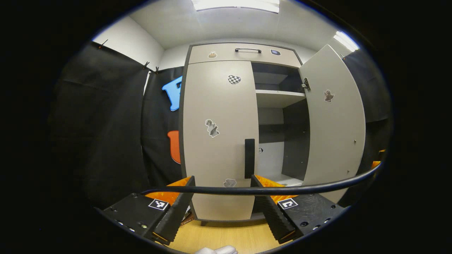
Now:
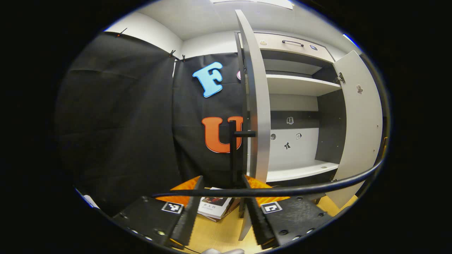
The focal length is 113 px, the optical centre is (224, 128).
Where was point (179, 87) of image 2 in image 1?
[149, 100]
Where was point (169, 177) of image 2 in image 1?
[141, 184]
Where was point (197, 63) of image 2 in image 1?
[168, 75]
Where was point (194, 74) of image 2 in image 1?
[163, 88]
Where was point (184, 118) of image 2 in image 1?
[152, 130]
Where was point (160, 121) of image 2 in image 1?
[130, 132]
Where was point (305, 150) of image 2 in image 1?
[271, 164]
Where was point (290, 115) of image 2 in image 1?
hidden
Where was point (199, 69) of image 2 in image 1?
[169, 82]
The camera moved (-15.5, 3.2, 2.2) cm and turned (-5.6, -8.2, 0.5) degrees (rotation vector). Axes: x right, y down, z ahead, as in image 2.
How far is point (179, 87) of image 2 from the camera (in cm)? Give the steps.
In image 1: (149, 100)
Lens distortion: too large to triangulate
Depth by eye ≈ 81.4 cm
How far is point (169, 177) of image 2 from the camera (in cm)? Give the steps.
In image 1: (141, 184)
Lens distortion: too large to triangulate
Depth by eye ≈ 69.7 cm
